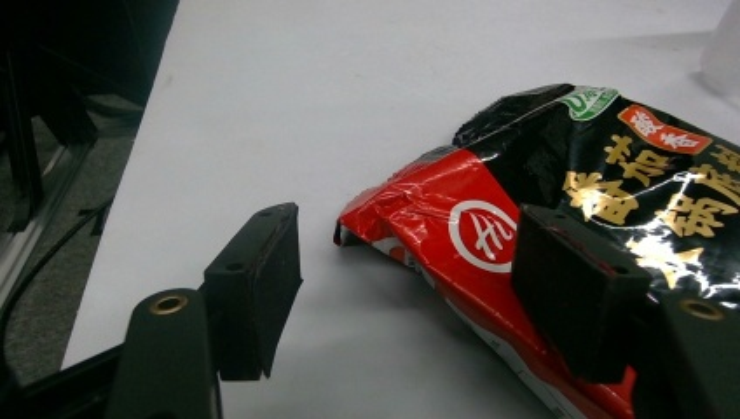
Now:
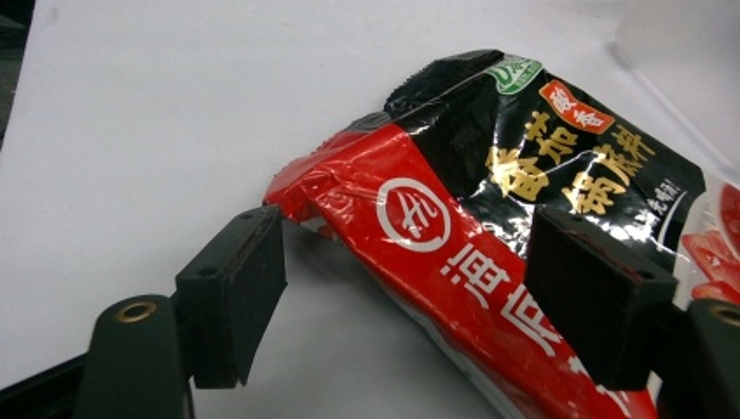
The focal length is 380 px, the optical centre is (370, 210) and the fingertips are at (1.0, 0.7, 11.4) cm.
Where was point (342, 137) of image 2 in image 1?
[413, 167]
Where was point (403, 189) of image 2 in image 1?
[476, 211]
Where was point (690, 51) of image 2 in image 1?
out of view
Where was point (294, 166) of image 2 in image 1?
[366, 193]
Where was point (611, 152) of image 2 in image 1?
[713, 172]
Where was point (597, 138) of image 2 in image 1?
[693, 159]
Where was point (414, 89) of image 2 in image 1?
[482, 122]
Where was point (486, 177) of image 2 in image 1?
[564, 201]
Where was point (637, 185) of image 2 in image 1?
out of view
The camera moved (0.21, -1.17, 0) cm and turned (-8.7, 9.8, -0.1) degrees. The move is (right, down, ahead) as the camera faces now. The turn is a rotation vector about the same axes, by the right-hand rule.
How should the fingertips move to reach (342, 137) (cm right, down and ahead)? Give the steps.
In image 1: (413, 167)
Lens distortion: small
With the camera's turn undone = (413, 167) rotated by (8.7, -9.8, 0.1) degrees = (348, 107)
Shift in y = 107 − 137 = -30 px
Pixels from centre = 107 − 210 = -103 px
Depth = (focal length × move down − pixels from centre × move ahead) ÷ shift = (380 × (-1.17) − (-103) × 0) ÷ (-30) = (-444.6 − 0) ÷ (-30) = -444.6 ÷ (-30) = 14.8 cm
Right of the camera = (x − centre x) × depth ÷ focal length = (342 − 370) × 14.8 ÷ 380 = -1.1 cm
Down from the camera = (y − centre y) × depth ÷ focal length = (137 − 210) × 14.8 ÷ 380 = -2.8 cm
Offset = (right, down, depth) − fingertips = (-1.1, -2.8, 14.8) − (1.0, 0.7, 11.4) = (-2.1, -3.5, 3.4) cm
If I closed now, would that point be between the fingertips? no
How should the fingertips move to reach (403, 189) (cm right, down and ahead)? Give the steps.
In image 1: (476, 211)
Lens distortion: small
With the camera's turn undone = (476, 211) rotated by (8.7, -9.8, 0.1) degrees = (409, 154)
Shift in y = 154 − 189 = -35 px
Pixels from centre = 154 − 210 = -56 px
Depth = (focal length × move down − pixels from centre × move ahead) ÷ shift = (380 × (-1.17) − (-56) × 0) ÷ (-35) = (-444.6 − 0) ÷ (-35) = -444.6 ÷ (-35) = 12.7 cm
Right of the camera = (x − centre x) × depth ÷ focal length = (403 − 370) × 12.7 ÷ 380 = 1.1 cm
Down from the camera = (y − centre y) × depth ÷ focal length = (189 − 210) × 12.7 ÷ 380 = -0.7 cm
Offset = (right, down, depth) − fingertips = (1.1, -0.7, 12.7) − (1.0, 0.7, 11.4) = (0.1, -1.4, 1.3) cm
If I closed now, would that point be between the fingertips? no
